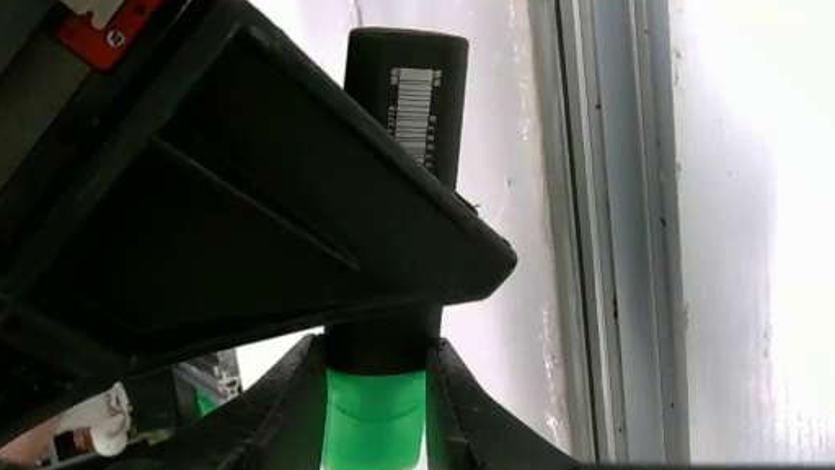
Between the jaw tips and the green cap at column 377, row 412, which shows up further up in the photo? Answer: the jaw tips
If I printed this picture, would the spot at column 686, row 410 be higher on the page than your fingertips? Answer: no
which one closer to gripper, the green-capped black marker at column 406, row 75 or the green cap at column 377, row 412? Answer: the green cap
